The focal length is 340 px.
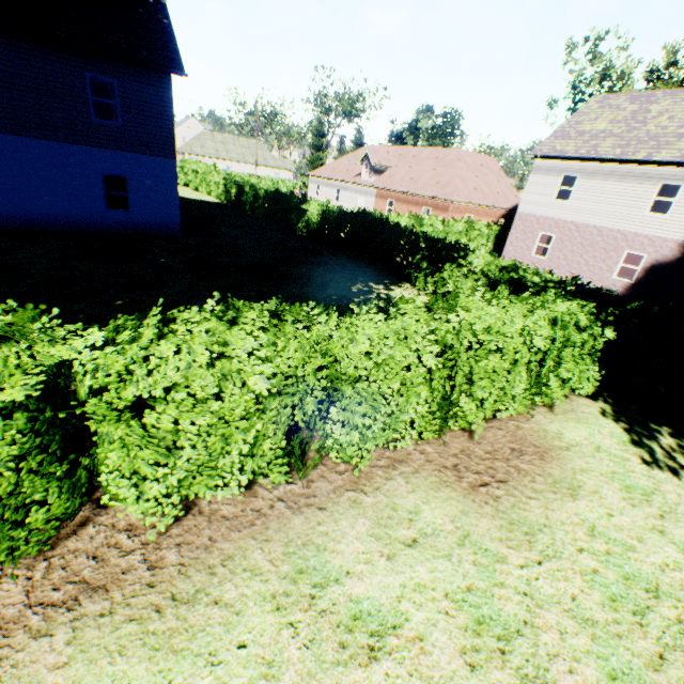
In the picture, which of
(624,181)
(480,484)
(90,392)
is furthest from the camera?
(624,181)

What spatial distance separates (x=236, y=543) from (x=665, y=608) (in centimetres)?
506

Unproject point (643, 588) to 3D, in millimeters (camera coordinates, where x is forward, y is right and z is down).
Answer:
(4180, 3690, 3011)

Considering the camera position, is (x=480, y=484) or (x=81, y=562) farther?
(x=480, y=484)

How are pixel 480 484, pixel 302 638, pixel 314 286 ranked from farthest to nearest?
pixel 314 286 > pixel 480 484 > pixel 302 638

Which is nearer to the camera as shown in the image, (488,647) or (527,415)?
(488,647)

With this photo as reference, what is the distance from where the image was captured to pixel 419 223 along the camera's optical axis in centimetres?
2241

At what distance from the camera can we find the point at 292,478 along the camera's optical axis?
4891mm

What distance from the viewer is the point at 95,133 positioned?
46.6 feet

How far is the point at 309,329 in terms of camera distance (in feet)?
16.0

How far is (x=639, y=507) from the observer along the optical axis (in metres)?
5.37

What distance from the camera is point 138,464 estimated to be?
3.47 metres

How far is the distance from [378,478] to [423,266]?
10.8 m

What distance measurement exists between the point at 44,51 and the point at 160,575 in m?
18.3

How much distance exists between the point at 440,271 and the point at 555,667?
473 inches

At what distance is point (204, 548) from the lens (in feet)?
12.6

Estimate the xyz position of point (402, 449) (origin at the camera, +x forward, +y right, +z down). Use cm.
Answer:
(576, 102, 181)

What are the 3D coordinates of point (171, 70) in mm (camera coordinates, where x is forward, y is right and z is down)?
(14273, -7114, -11352)

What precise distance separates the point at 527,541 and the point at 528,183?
24.8 metres

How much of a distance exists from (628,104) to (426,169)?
15200 mm

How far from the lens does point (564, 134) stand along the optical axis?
22172 millimetres

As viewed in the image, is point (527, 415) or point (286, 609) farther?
point (527, 415)

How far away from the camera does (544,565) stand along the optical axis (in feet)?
14.0
